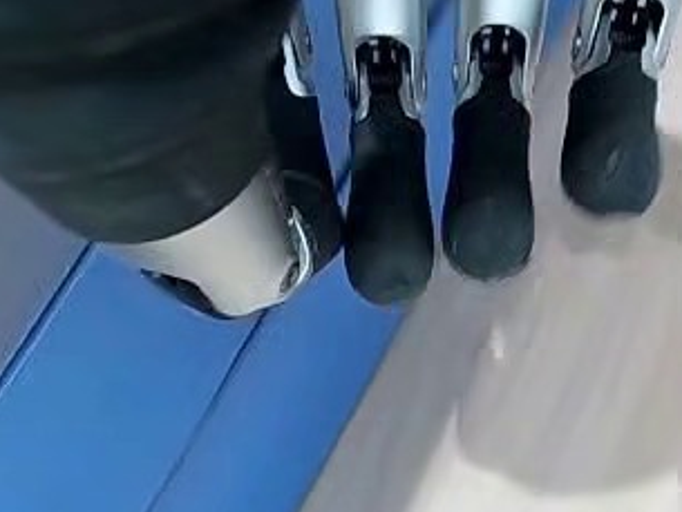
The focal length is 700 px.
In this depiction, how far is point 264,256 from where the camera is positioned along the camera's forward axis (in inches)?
3.41

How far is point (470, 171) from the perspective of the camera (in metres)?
0.111

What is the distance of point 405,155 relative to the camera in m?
0.117

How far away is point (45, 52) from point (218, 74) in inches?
0.58

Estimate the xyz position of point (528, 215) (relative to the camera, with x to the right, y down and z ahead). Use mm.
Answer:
(30, -6, 110)

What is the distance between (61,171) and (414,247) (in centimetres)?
6.6

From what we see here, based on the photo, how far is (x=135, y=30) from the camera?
50 millimetres

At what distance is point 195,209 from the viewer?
0.068 meters

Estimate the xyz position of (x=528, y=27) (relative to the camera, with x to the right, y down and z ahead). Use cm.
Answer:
(3.5, -4.2, 12.4)

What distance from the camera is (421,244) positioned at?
0.375 feet

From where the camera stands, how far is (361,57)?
4.77 inches

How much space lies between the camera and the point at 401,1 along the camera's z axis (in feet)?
0.383

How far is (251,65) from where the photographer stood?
0.200ft

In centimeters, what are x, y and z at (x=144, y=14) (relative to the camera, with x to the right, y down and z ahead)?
(-1.4, -1.7, 5.0)

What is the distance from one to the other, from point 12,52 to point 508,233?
8.0 centimetres
